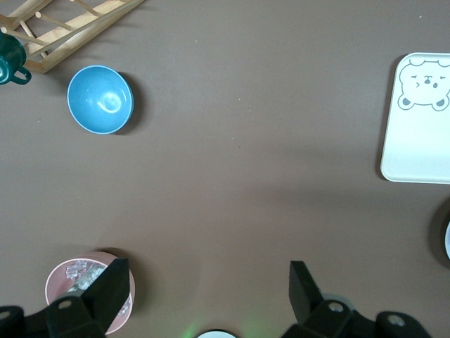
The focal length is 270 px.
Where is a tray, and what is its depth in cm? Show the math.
Position in the image: (416, 151)
Edges: (415, 53), (415, 182)
Span in pixels = 182 - 53 = 129 px
Physical span: about 27.1 cm
Distance = focal length * physical span / span in pixels = 270 * 27.1 / 129 = 56.7 cm
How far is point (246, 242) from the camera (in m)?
0.657
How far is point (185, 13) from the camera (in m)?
0.558
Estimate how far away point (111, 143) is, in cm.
62.2
